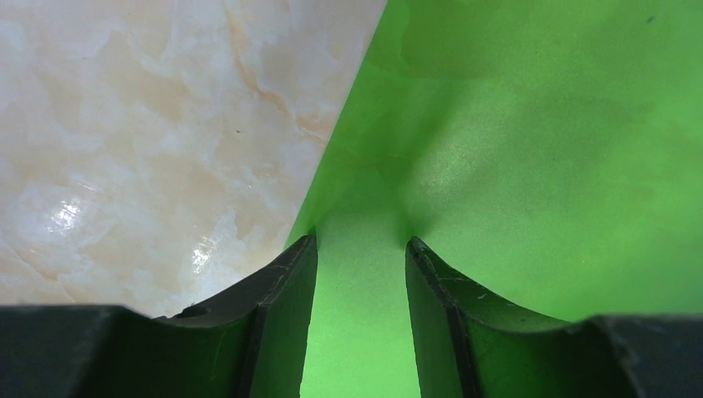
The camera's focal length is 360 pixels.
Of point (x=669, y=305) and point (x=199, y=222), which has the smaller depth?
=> Point (x=199, y=222)
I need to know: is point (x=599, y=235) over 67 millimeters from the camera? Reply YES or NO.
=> YES
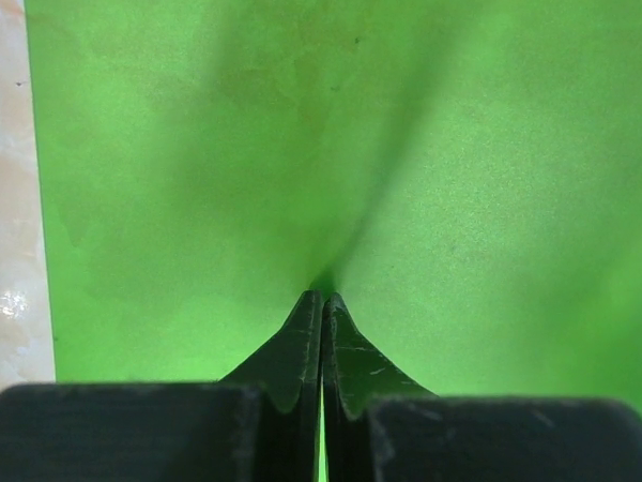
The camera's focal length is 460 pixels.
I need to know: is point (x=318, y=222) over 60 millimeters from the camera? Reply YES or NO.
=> YES
